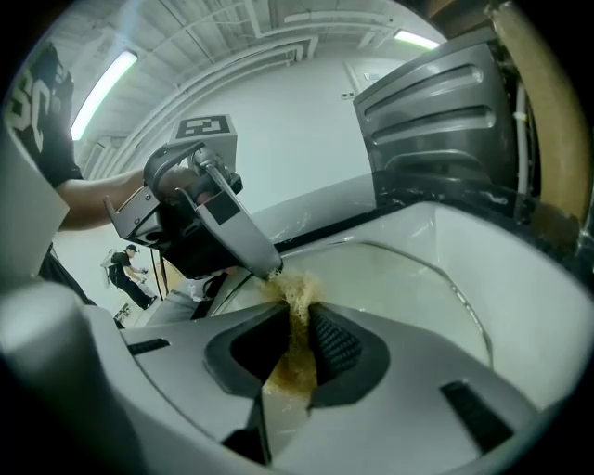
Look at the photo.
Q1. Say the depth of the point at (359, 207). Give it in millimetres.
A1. 188mm

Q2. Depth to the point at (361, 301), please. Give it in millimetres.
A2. 164mm

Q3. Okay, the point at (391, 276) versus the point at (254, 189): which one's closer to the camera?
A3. the point at (391, 276)

